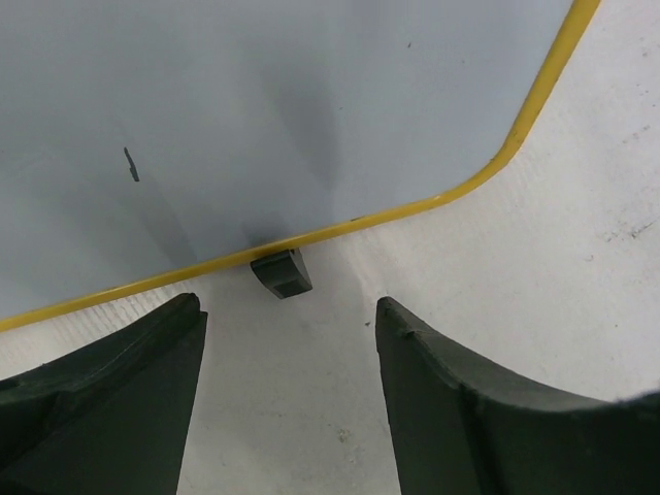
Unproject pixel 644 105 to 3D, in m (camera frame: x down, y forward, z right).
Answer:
(-0.058, 0.189, 0.127)

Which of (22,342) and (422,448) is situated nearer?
(422,448)

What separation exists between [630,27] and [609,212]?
7.5cm

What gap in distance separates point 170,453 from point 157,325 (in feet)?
0.111

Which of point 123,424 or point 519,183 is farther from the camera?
point 519,183

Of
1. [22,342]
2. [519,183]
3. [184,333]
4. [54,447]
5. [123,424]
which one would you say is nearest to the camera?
[54,447]

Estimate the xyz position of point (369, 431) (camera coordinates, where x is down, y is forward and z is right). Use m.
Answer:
(0.073, 0.177, 0.015)

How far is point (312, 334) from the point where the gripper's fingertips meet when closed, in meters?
0.029

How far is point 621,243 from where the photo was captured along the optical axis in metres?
0.190

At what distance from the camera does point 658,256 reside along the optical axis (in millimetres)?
193

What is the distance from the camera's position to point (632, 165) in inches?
7.45

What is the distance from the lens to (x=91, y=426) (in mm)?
70

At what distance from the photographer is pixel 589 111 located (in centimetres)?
18.6

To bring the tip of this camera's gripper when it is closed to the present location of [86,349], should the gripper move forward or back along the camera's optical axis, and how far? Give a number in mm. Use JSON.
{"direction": "back", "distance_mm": 57}

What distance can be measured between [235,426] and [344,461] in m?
0.046

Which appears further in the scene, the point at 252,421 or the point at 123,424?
the point at 252,421

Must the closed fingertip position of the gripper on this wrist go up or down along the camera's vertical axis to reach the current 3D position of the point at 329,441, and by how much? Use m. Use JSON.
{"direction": "down", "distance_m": 0.058}

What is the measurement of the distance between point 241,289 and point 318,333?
0.112 feet

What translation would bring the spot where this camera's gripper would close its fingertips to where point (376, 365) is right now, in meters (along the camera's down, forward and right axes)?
(0.028, 0.028, 0.033)

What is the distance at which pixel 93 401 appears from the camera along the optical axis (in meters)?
0.070

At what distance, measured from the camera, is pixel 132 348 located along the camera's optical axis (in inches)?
3.64

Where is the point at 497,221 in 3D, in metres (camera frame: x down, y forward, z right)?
(-0.010, 0.182, 0.066)

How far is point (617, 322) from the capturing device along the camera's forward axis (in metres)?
0.191

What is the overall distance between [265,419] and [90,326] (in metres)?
0.075

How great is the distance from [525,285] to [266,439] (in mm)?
120

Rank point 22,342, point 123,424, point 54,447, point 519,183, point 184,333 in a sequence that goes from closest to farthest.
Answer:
point 54,447 < point 123,424 < point 184,333 < point 22,342 < point 519,183

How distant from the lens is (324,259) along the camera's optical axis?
0.564ft
